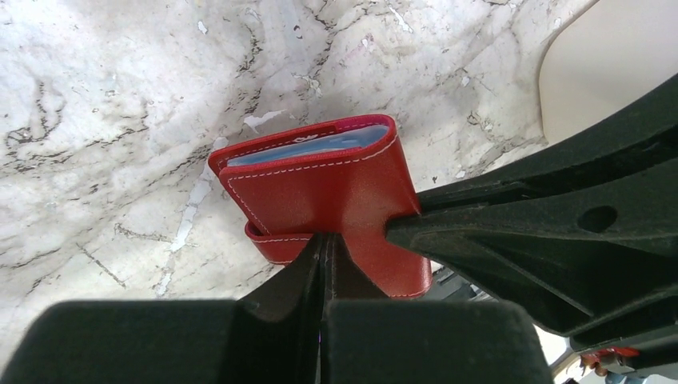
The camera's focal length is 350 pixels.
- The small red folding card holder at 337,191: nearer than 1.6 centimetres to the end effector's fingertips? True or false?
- false
